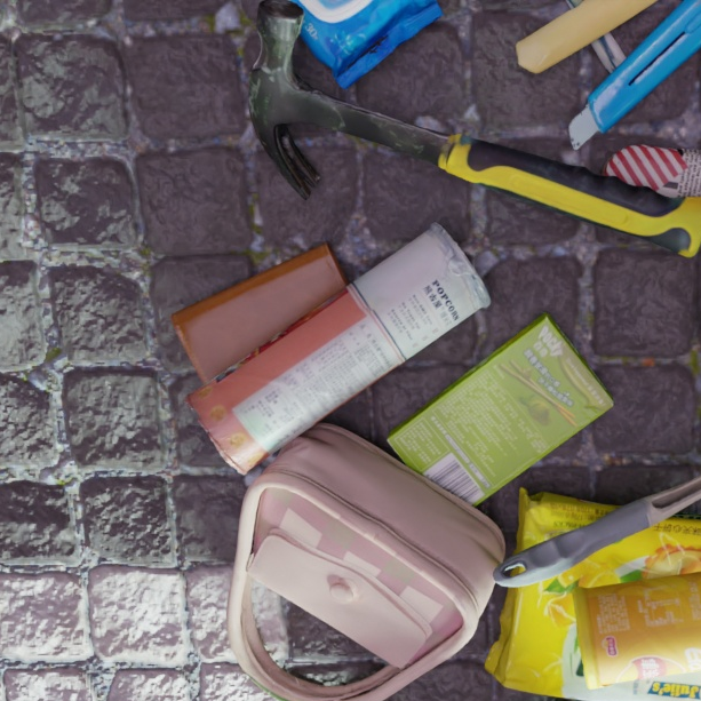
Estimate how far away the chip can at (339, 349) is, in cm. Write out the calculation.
Opposite edges: (209, 438), (468, 260)
Real size across the line of sight ≈ 22.2 cm
Size in pixels = √((468 - 209)² + (438 - 260)²) = 314 px
Focal length ≈ 1050 px
Distance from the camera = focal length × real size / size in pixels = 1050 × 22.2 / 314 = 74.2 cm
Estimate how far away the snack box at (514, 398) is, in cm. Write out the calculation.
Opposite edges: (424, 475), (580, 354)
Real size across the line of sight ≈ 15.0 cm
Size in pixels = √((580 - 424)² + (475 - 354)²) = 197 px
Distance from the camera = focal length × real size / size in pixels = 1050 × 15.0 / 197 = 79.9 cm
